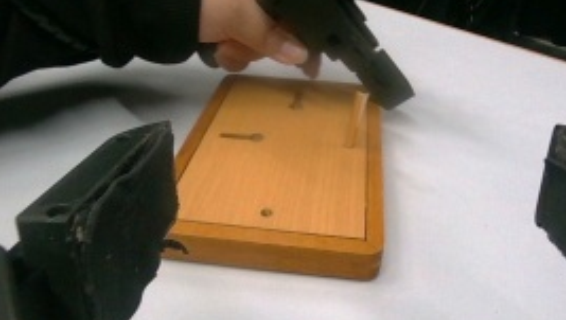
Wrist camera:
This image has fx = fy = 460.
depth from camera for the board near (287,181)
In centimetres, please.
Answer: 26.2 cm
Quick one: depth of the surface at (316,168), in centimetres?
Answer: 27.2 cm
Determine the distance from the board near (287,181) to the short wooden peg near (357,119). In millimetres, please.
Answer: 74 mm
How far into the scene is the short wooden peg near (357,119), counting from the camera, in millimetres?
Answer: 304 mm
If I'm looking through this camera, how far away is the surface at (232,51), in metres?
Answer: 0.311 m
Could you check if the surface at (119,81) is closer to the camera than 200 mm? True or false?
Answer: false
